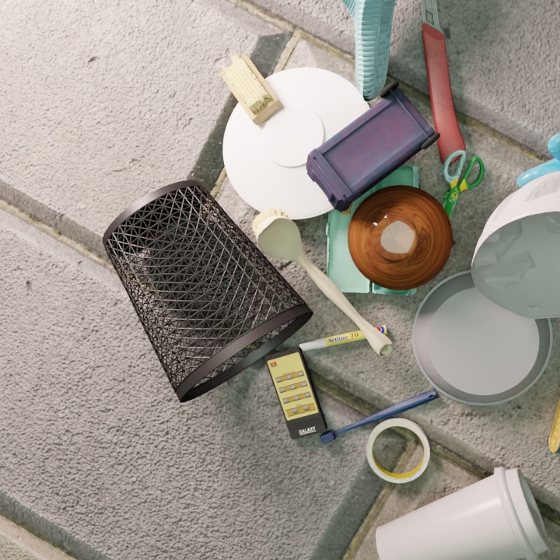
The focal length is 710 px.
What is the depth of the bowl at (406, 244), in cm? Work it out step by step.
Opposite edges: (347, 238), (452, 238)
Actual size ≈ 14.3 cm
Apparent size = 452 - 347 = 105 px
Depth = focal length × actual size / apparent size = 710 × 14.3 / 105 = 96.7 cm
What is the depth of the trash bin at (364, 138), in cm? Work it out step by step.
Opposite edges: (318, 185), (417, 109)
Actual size ≈ 16.7 cm
Apparent size = √((417 - 318)² + (185 - 109)²) = 125 px
Depth = focal length × actual size / apparent size = 710 × 16.7 / 125 = 94.9 cm
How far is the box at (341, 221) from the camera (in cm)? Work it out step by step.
Opposite edges: (402, 165), (402, 295)
Actual size ≈ 18.8 cm
Apparent size = 295 - 165 = 130 px
Depth = focal length × actual size / apparent size = 710 × 18.8 / 130 = 102.7 cm
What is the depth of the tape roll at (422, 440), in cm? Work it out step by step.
Opposite edges: (398, 417), (398, 483)
Actual size ≈ 9.8 cm
Apparent size = 483 - 417 = 66 px
Depth = focal length × actual size / apparent size = 710 × 9.8 / 66 = 105.4 cm
